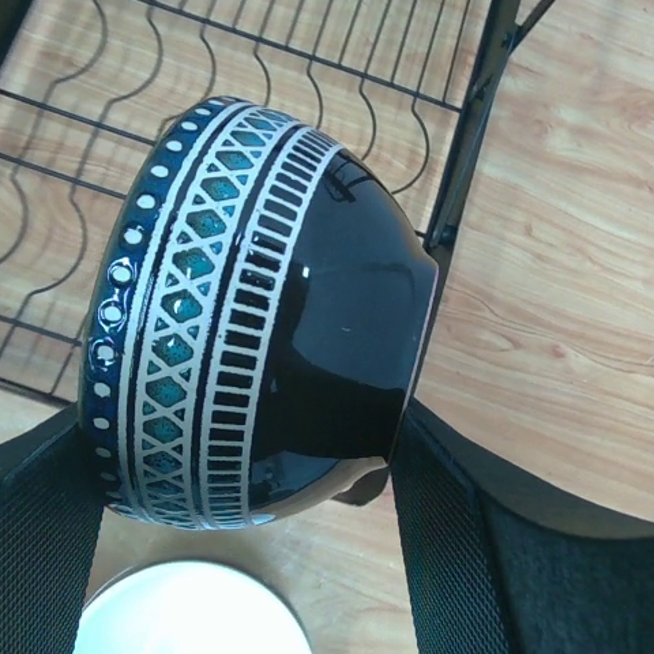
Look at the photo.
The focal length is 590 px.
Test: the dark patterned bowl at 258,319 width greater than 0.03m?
yes
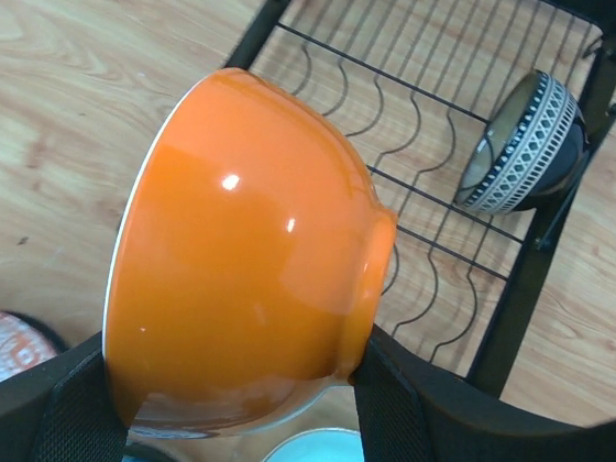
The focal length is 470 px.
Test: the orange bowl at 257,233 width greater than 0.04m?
yes
